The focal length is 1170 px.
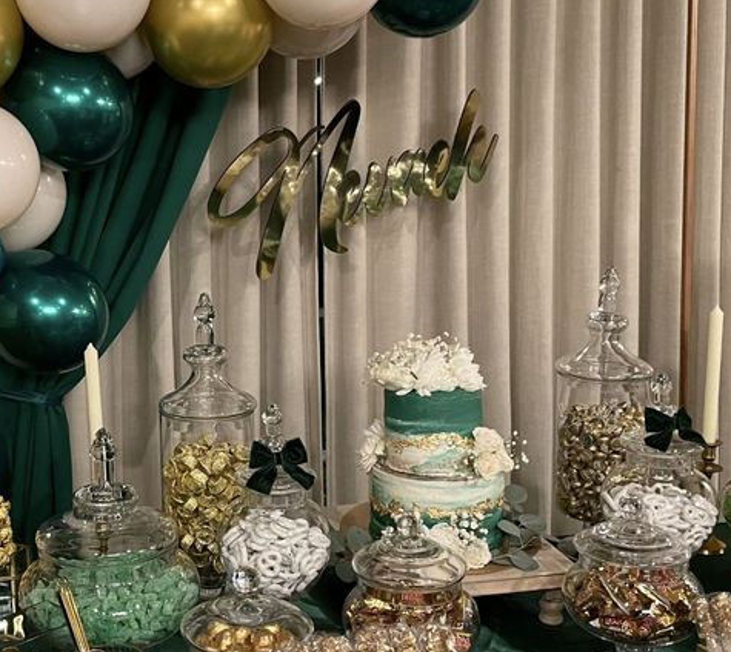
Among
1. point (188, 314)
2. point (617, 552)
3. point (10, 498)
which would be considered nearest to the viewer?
point (617, 552)

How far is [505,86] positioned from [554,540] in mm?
855

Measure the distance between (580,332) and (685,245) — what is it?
0.90ft

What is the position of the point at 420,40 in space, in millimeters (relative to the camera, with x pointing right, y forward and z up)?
(103, 2177, 532)

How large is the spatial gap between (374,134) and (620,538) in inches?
38.6

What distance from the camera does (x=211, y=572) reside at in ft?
5.80

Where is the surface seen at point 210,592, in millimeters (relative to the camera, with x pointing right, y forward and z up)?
(-238, 1783, -408)

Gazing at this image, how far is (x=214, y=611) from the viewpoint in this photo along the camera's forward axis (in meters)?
1.40

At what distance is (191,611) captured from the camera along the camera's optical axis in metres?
1.42

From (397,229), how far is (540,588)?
0.77 meters

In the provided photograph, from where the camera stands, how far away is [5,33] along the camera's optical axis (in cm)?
160

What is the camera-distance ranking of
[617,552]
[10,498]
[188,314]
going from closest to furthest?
[617,552] → [10,498] → [188,314]

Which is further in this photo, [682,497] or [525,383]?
[525,383]

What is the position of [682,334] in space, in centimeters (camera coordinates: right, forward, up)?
(60, 226, -2)

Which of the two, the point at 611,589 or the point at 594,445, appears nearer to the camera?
the point at 611,589

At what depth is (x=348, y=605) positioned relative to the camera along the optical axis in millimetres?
1516

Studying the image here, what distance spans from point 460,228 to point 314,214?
0.28 m

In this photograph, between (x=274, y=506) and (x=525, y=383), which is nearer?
(x=274, y=506)

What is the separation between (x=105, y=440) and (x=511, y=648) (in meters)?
0.66

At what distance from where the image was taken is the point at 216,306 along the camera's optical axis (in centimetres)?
216

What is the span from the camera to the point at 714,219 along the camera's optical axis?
237 centimetres

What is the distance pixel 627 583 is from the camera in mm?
1518

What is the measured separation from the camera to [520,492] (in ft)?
6.27
